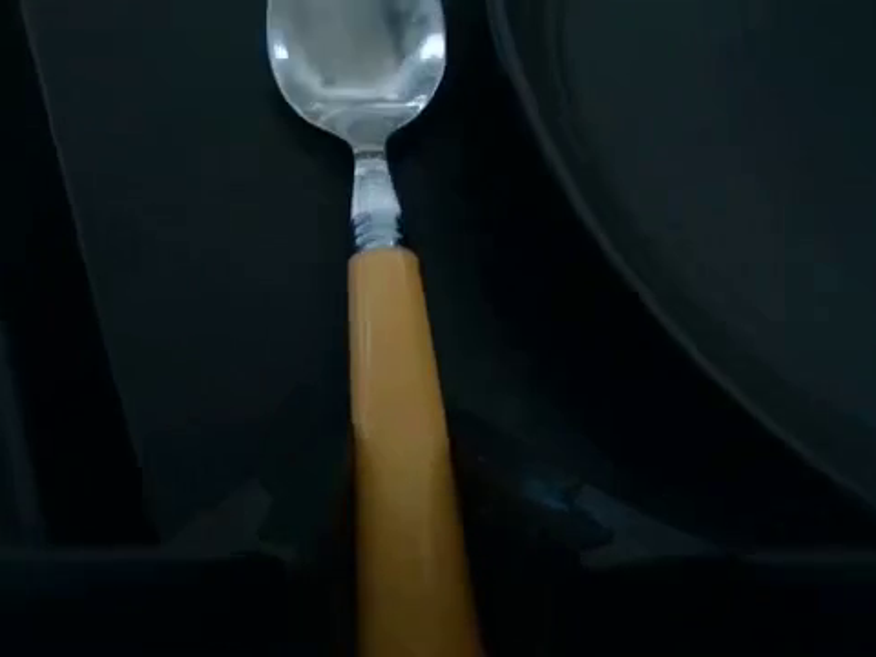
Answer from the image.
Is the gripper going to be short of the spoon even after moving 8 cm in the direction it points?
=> no
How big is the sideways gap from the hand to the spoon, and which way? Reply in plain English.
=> From here, 0.9 cm left.
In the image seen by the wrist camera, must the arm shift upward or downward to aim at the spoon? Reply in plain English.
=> It has to go up to point at the spoon.
